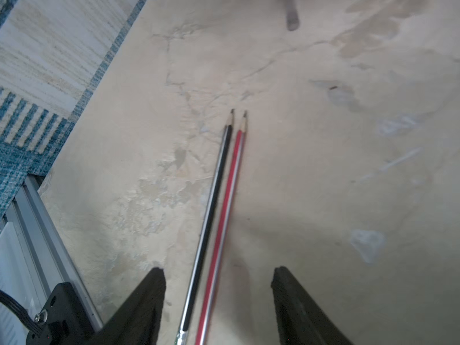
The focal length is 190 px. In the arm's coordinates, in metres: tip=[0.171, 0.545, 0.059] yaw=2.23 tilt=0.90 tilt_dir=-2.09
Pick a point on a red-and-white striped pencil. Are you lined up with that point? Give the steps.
Red-and-white striped pencil: pixel (240, 137)
Going straight down, the gripper lands at: (249, 272)
Error right in the image ~ -0.001 m
Error up in the image ~ 0.095 m
Image right, in the arm's axes = (cos(yaw), sin(yaw)) = (cos(2.23), sin(2.23)) = (-0.612, 0.790)
Image up, in the arm's axes = (-sin(yaw), cos(yaw)) = (-0.790, -0.612)
Move = error right * image right + error up * image up = -0.001 * (-0.612, 0.790) + 0.095 * (-0.790, -0.612) = (-0.074, -0.059) m
Goal = tip + move = (0.171, 0.545) + (-0.074, -0.059) = (0.097, 0.486) m
Distance to move = sqrt((-0.074)**2 + (-0.059)**2) = 0.095 m
Lined up (within 0.02 m)? 0.095 >= 0.02, so no
